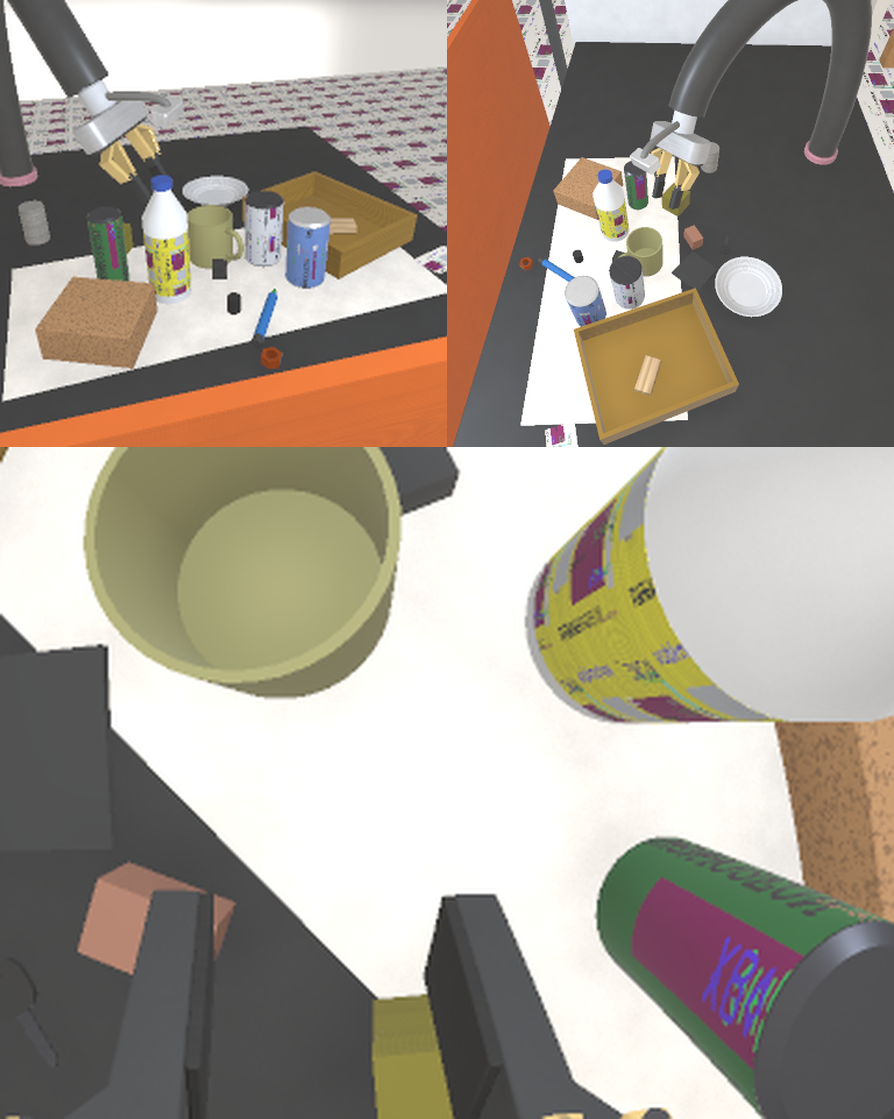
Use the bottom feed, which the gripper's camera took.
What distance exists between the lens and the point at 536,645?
0.816 feet

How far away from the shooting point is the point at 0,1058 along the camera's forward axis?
0.824ft

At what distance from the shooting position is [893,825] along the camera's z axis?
0.222 metres

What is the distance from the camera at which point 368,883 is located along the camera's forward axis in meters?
0.261

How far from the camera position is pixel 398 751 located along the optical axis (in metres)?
0.259

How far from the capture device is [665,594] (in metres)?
0.138

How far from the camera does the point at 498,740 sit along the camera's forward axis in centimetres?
26.2

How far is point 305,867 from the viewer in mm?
258
